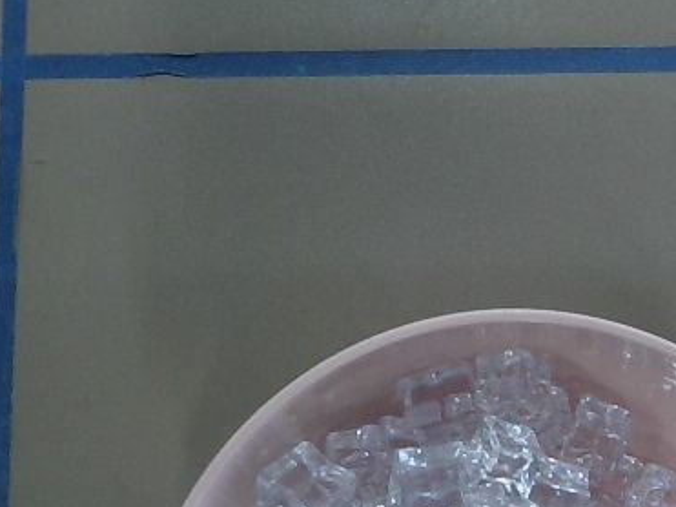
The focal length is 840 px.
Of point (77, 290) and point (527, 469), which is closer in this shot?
point (527, 469)

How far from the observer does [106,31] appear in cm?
35.1

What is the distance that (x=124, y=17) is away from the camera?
35.1 centimetres

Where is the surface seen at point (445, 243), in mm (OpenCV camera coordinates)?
(42, -4, 327)

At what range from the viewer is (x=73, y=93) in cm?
34.9

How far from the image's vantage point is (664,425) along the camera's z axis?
0.256 m

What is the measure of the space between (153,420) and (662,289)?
0.666 feet

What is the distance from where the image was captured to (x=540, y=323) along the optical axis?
0.223 metres

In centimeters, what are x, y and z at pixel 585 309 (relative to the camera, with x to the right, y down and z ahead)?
(9.6, 2.1, 31.8)

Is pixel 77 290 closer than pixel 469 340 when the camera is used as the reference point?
No

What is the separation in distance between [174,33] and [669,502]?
256 millimetres

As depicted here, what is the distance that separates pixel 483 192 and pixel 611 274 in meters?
0.059

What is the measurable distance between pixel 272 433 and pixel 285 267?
4.08 inches

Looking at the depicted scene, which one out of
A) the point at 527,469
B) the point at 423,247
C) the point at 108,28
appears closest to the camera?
the point at 527,469

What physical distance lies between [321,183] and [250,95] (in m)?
0.045

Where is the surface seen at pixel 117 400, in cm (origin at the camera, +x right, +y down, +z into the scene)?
(-8.5, 5.7, 33.2)

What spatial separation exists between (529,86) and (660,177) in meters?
0.063

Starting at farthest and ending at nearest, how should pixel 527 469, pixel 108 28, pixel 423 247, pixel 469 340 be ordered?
pixel 108 28
pixel 423 247
pixel 527 469
pixel 469 340

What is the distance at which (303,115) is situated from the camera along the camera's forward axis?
1.112 feet

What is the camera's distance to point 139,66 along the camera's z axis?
34.8cm

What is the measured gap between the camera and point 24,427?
0.334 meters

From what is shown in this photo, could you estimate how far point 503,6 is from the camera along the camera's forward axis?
0.336 m

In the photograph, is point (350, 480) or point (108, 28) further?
point (108, 28)
